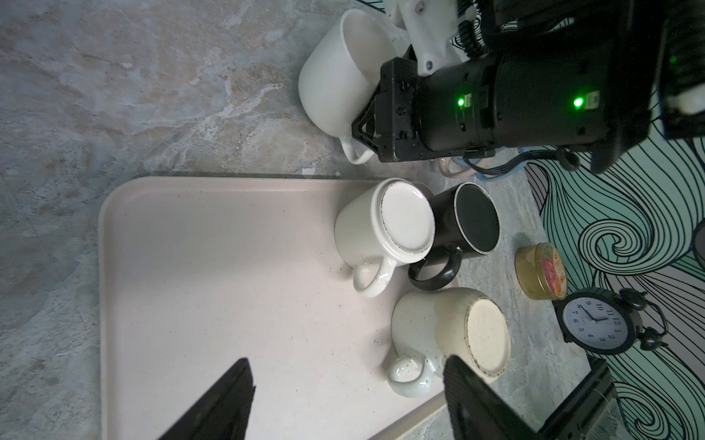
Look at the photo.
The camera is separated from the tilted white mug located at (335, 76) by 23.9 centimeters.
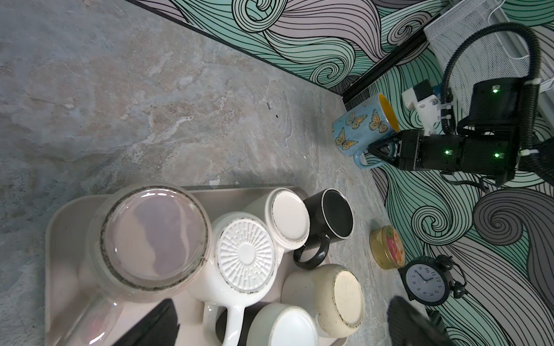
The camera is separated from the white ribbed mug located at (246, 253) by 23.9 centimeters.
